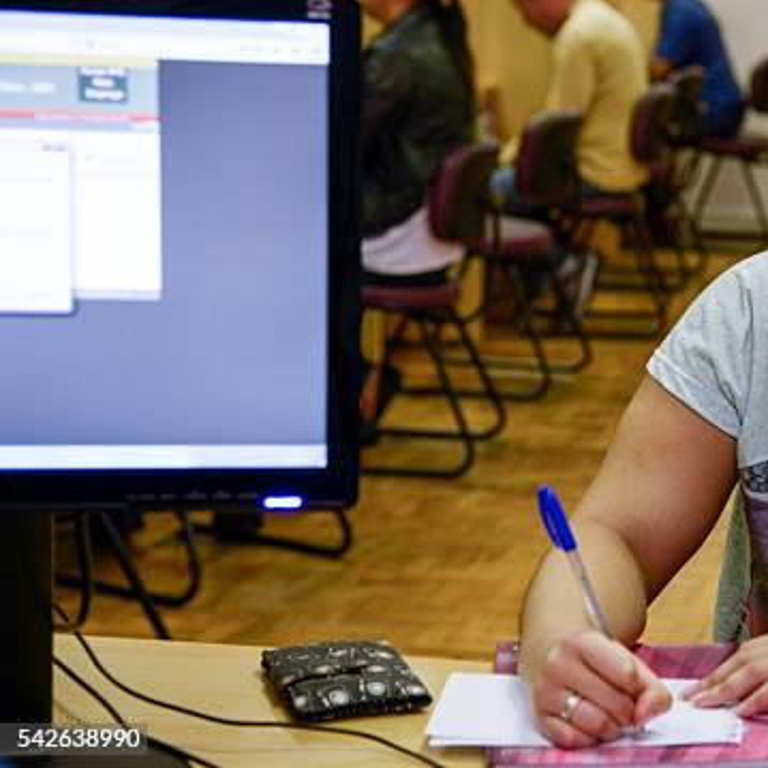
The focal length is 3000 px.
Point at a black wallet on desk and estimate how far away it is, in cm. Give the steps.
Position in the image: (343, 681)
Endpoints: (264, 672), (426, 687)
Apparent size = sqrt((426 - 264)^2 + (687 - 672)^2) = 163 px
Actual size: about 10.3 cm
Depth = focal length * actual size / apparent size = 3000 * 10.3 / 163 = 189.6 cm
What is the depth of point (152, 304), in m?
1.817
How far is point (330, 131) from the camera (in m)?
1.817
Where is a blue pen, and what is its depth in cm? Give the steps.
Position in the image: (572, 553)
Endpoints: (542, 484), (610, 638)
Apparent size = sqrt((610 - 542)^2 + (638 - 484)^2) = 168 px
Actual size: about 10.0 cm
Depth = focal length * actual size / apparent size = 3000 * 10.0 / 168 = 178.6 cm
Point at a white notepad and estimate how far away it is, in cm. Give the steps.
Position in the image: (516, 728)
Endpoints: (433, 711), (743, 726)
Apparent size = sqrt((743 - 433)^2 + (726 - 711)^2) = 310 px
Actual size: about 18.6 cm
Depth = focal length * actual size / apparent size = 3000 * 18.6 / 310 = 180.0 cm
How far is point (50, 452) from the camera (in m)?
1.821
